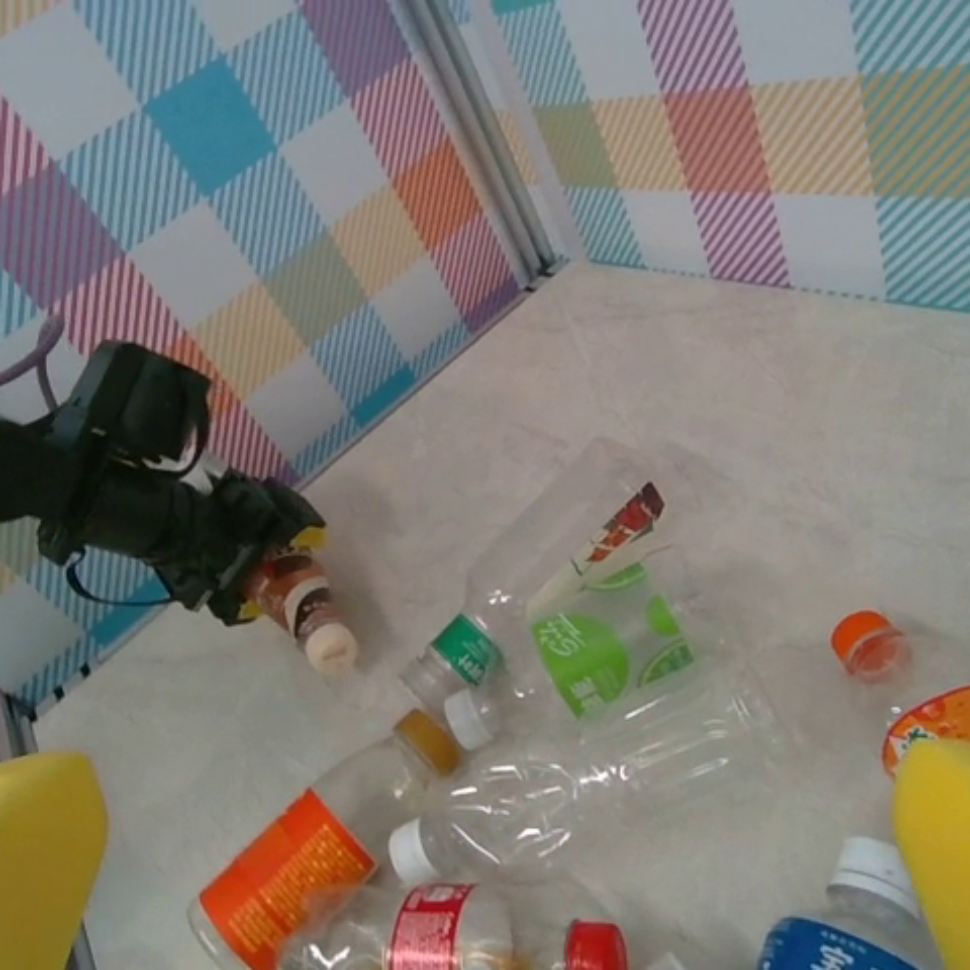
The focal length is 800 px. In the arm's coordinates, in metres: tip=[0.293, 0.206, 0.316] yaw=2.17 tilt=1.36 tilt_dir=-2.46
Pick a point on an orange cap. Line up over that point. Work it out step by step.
Orange cap: pixel (431, 738)
Spot straight below the gripper: below the image
Offset right in the image ≈ -0.146 m
Offset up in the image ≈ 0.209 m
Image right, in the arm's axes = (cos(yaw), sin(yaw)) = (cos(2.17), sin(2.17)) = (-0.564, 0.826)
Image up, in the arm's axes = (-sin(yaw), cos(yaw)) = (-0.826, -0.564)
Move = offset right × image right + offset up × image up = -0.146 × (-0.564, 0.826) + 0.209 × (-0.826, -0.564) = (-0.090, -0.238) m
Goal = tip + move = (0.293, 0.206) + (-0.090, -0.238) = (0.203, -0.032) m
Distance to move = √((-0.090)² + (-0.238)²) = 0.254 m
Lined up to begin with (within 0.02 m)? 0.254 ≥ 0.02, so no
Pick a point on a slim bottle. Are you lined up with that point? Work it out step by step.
Slim bottle: pixel (326, 839)
Spot straight below the gripper: below the image
Offset right in the image ≈ -0.195 m
Offset up in the image ≈ 0.151 m
Image right, in the arm's axes = (cos(yaw), sin(yaw)) = (cos(2.17), sin(2.17)) = (-0.564, 0.826)
Image up, in the arm's axes = (-sin(yaw), cos(yaw)) = (-0.826, -0.564)
Move = offset right × image right + offset up × image up = -0.195 × (-0.564, 0.826) + 0.151 × (-0.826, -0.564) = (-0.015, -0.246) m
Goal = tip + move = (0.293, 0.206) + (-0.015, -0.246) = (0.278, -0.040) m
Distance to move = √((-0.015)² + (-0.246)²) = 0.246 m
Lined up (within 0.02 m)? 0.246 ≥ 0.02, so no
